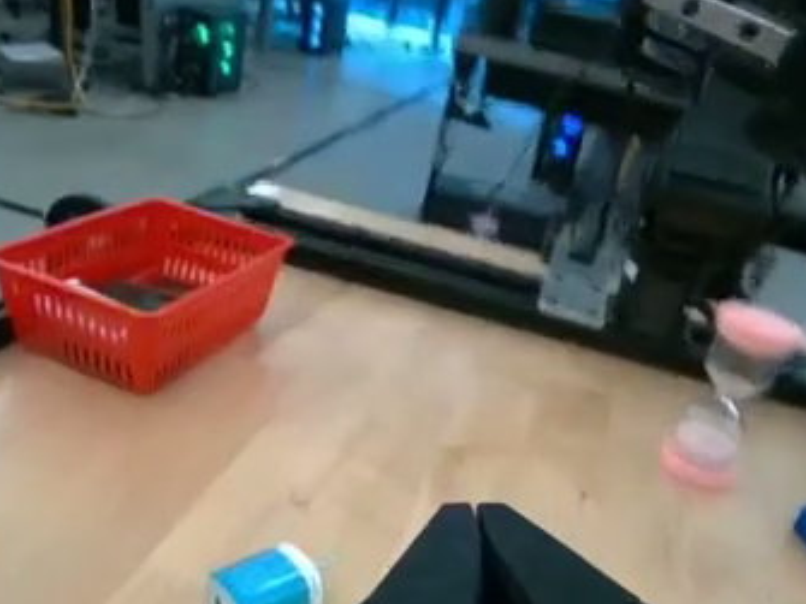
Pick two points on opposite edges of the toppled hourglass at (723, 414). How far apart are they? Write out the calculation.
Actual span ≈ 10.3 cm
Edges: (697, 484), (764, 309)
Span in the image = √((764 − 697)² + (484 − 309)²) = 187 px
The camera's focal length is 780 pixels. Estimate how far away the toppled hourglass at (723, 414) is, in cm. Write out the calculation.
Depth = focal length × actual span ÷ span in the image = 780 × 10.3 ÷ 187 = 43.0 cm
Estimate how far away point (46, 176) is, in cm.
297.1
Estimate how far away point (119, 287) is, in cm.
50.7
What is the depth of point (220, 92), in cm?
445.6
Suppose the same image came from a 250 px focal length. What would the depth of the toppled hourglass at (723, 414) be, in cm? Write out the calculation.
Depth = focal length × actual span ÷ span in the image = 250 × 10.3 ÷ 187 = 13.8 cm
